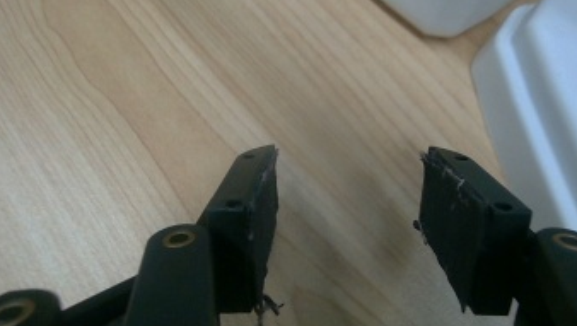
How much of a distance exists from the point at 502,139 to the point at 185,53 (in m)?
0.11

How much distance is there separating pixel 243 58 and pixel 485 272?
103 mm

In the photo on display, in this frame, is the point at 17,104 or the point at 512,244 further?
the point at 17,104

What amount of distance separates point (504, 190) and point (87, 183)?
0.11 meters

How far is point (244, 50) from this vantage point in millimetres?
136

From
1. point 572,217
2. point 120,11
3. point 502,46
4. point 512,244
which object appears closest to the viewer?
point 512,244

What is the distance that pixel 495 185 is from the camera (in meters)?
0.07

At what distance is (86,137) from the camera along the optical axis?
12.1 cm

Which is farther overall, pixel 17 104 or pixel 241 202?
pixel 17 104

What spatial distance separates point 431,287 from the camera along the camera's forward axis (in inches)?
4.14

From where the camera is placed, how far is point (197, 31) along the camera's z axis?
0.455 feet

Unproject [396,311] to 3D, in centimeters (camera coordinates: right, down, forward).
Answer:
(3.1, 4.2, 10.2)

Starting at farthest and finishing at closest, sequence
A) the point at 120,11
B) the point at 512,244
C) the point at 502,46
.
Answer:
the point at 120,11 > the point at 502,46 > the point at 512,244

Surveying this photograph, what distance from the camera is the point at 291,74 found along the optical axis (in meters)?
0.13

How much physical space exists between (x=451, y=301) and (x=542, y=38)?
0.274 ft

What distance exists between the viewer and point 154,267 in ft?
0.21

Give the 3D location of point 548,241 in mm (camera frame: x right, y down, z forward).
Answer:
(47, 14, 63)

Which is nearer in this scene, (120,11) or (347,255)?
(347,255)

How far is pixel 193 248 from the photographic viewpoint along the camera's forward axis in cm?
6.7

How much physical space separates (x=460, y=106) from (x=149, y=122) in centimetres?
10.7

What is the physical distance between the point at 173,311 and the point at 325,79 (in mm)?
98

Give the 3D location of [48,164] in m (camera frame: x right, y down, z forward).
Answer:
(-0.073, 0.000, 0.117)

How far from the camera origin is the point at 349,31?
0.14 metres
